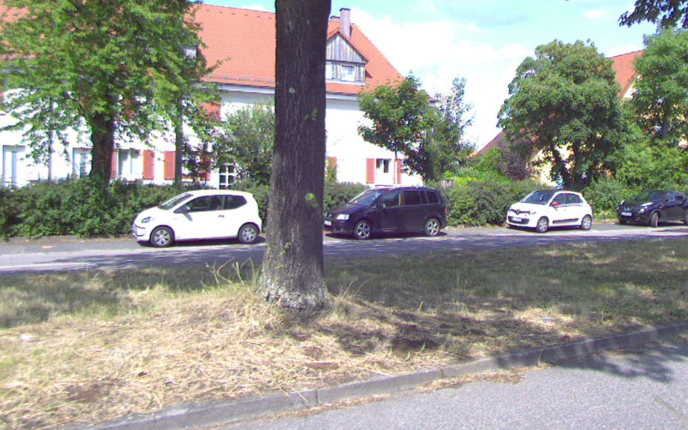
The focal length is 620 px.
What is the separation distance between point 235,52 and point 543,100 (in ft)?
53.4

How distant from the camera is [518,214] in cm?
2362

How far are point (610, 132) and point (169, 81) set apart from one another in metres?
20.8

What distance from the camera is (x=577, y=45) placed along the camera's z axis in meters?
30.0

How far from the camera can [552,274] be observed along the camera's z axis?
8521mm

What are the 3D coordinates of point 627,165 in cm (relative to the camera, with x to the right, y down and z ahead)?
(1392, -234, 2954)

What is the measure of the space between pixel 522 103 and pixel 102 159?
19.0 m

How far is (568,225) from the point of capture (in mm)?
25276

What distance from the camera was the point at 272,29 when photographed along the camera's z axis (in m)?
5.21

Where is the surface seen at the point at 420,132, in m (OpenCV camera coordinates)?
(3.22, -3.28, 25.33)

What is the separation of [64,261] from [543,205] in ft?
56.0

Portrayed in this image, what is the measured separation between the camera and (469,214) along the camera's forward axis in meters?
24.8

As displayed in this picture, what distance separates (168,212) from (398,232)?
26.7 ft

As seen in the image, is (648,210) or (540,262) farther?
(648,210)

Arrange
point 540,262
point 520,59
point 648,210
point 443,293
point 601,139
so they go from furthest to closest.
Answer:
point 520,59 → point 601,139 → point 648,210 → point 540,262 → point 443,293

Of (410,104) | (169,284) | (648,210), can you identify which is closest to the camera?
(169,284)

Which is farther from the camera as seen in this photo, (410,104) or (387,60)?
(387,60)

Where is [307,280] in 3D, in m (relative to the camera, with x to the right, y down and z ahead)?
(-0.31, 0.53, 5.32)

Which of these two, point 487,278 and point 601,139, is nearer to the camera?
point 487,278

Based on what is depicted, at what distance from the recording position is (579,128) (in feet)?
92.2

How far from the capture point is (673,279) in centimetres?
812

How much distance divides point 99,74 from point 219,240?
598 centimetres

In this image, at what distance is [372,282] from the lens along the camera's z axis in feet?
26.7
